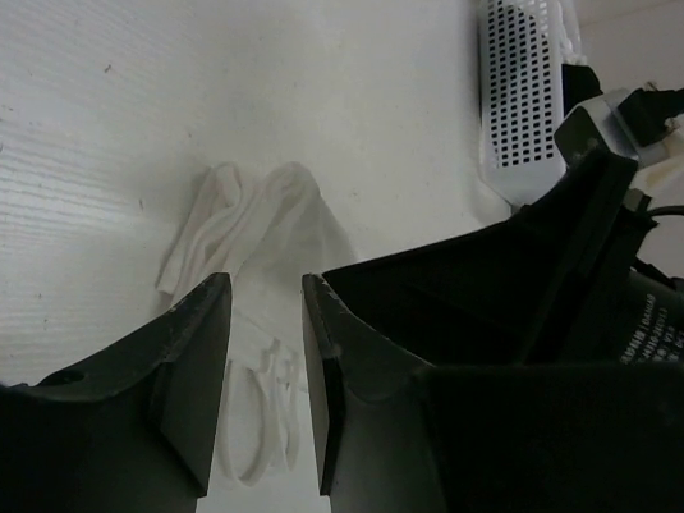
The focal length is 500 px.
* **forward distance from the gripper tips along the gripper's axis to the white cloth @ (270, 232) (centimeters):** 11.1
